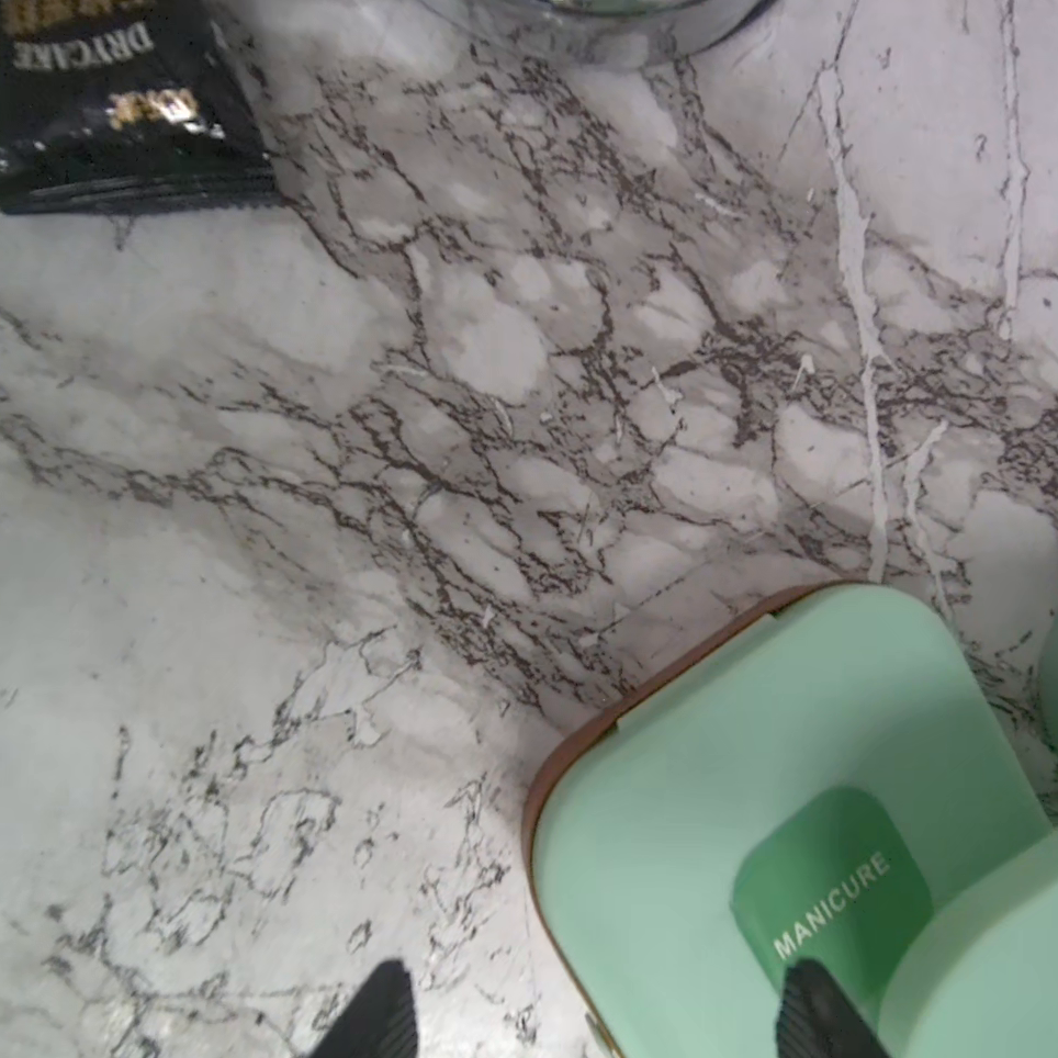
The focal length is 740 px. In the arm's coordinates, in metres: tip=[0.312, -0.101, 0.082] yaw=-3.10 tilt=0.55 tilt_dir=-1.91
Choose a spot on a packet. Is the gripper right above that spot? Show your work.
Packet: at (114, 79)
Spot straight below the gripper: (517, 855)
Offset right in the picture ~ -0.075 m
Offset up in the picture ~ 0.139 m
Picture right, in the arm's axes = (cos(yaw), sin(yaw)) = (cos(-3.10), sin(-3.10)) = (-0.999, -0.042)
Picture up, in the arm's axes = (-sin(yaw), cos(yaw)) = (0.042, -0.999)
Move = offset right * picture right + offset up * picture up = -0.075 * (-0.999, -0.042) + 0.139 * (0.042, -0.999) = (0.081, -0.136) m
Target = tip + move = (0.312, -0.101) + (0.081, -0.136) = (0.393, -0.237) m
Distance to move = sqrt(0.081**2 + (-0.136)**2) = 0.158 m
Lined up (within 0.02 m)? 0.158 >= 0.02, so no
